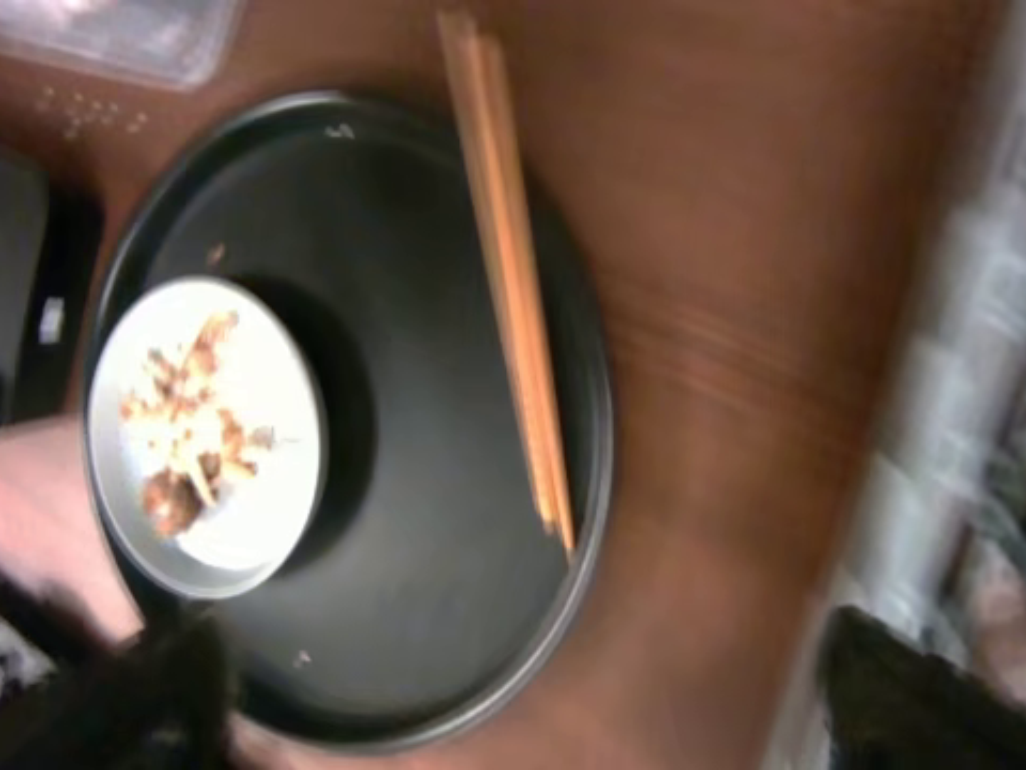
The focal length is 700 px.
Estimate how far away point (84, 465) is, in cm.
48.7
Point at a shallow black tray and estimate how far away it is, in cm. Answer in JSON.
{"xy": [407, 621], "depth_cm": 37.5}
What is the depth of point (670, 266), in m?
0.318
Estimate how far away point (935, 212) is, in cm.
27.5
